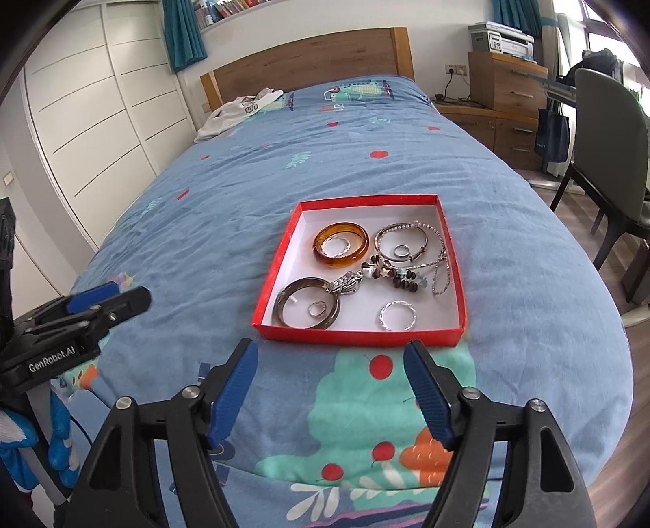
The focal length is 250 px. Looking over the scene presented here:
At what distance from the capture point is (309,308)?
282 millimetres

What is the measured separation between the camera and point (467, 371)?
0.186 m

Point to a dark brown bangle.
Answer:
(307, 308)

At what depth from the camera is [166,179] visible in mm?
841

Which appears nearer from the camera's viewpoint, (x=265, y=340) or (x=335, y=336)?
(x=335, y=336)

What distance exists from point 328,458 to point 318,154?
0.625 m

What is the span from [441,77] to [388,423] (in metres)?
2.066

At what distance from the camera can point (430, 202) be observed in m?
0.318

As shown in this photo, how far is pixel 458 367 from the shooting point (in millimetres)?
191

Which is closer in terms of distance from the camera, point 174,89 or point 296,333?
point 296,333

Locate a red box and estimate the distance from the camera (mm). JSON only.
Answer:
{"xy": [276, 280], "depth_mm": 294}

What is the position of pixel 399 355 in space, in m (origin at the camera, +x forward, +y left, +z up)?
(0.214, -0.063, -0.072)

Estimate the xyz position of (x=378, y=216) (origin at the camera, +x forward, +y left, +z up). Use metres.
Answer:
(0.353, -0.069, 0.088)

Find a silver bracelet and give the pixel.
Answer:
(400, 244)

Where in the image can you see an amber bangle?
(342, 245)

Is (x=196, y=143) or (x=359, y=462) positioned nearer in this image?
(x=359, y=462)

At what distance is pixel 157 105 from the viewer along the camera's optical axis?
1.191 metres

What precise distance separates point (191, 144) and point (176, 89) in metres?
0.569

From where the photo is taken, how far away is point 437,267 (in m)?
0.275

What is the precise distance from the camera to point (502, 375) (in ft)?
0.566

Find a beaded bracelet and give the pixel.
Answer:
(397,277)

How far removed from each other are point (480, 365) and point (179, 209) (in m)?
0.682
